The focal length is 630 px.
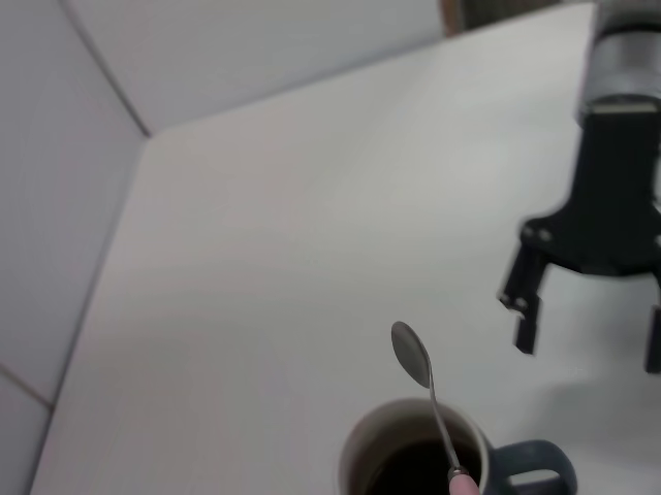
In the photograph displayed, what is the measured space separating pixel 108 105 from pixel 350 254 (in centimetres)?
38.4

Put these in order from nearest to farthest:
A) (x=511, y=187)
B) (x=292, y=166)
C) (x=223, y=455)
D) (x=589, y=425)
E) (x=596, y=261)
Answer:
(x=596, y=261) < (x=589, y=425) < (x=223, y=455) < (x=511, y=187) < (x=292, y=166)

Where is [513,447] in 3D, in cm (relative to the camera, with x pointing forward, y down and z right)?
(32.5, 10.1, 9.7)

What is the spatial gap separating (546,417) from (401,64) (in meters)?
0.47

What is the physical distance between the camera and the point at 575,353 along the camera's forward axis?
425mm

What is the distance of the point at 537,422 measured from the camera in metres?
0.40

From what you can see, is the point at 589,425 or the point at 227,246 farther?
the point at 227,246

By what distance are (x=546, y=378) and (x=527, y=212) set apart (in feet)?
0.51

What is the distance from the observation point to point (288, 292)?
55.3 cm

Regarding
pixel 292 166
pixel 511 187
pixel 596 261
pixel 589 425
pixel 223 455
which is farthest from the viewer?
pixel 292 166

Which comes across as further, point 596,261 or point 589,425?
point 589,425

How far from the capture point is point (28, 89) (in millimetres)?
613

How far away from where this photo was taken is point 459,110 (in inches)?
25.39

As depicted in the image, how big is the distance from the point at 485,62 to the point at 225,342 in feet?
1.35

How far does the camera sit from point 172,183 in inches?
28.90

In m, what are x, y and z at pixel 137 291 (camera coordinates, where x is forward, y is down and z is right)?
(0.624, 0.041, -0.183)

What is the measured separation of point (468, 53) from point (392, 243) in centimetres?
28.6

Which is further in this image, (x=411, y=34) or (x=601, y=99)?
(x=411, y=34)

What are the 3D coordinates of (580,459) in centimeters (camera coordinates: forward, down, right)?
(37.9, 12.5, 15.3)

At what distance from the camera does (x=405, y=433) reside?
360 mm

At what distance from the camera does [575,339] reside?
1.415ft

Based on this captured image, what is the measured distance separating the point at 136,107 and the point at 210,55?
0.12 metres

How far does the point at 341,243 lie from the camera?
57.2 centimetres
